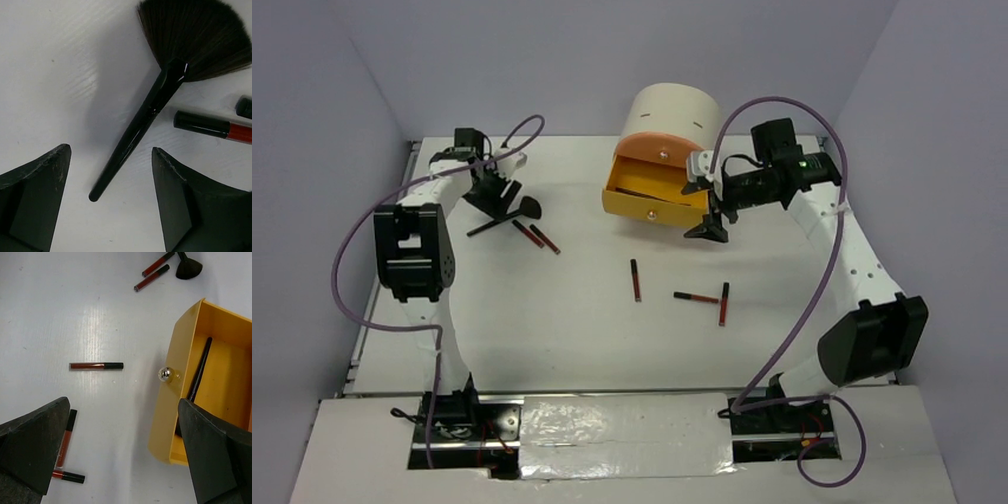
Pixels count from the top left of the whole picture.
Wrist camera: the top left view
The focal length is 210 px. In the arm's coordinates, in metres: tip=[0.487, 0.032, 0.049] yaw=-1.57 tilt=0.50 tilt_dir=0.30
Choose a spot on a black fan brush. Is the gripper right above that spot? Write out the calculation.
Black fan brush: at (160, 94)
Spot straight below the gripper: (116, 134)
Error right in the picture ≈ 0.033 m
Error up in the picture ≈ 0.039 m
Picture right, in the arm's axes = (cos(yaw), sin(yaw)) = (cos(-1.57), sin(-1.57)) = (0.001, -1.000)
Picture up, in the arm's axes = (-sin(yaw), cos(yaw)) = (1.000, 0.001)
Move = error right × picture right + error up × picture up = 0.033 × (0.001, -1.000) + 0.039 × (1.000, 0.001) = (0.039, -0.033) m
Target = tip + move = (0.487, 0.032) + (0.039, -0.033) = (0.526, -0.001) m
Length of the move = √(0.039² + (-0.033)²) = 0.051 m
Lined up (within 0.02 m)? 0.051 ≥ 0.02, so no
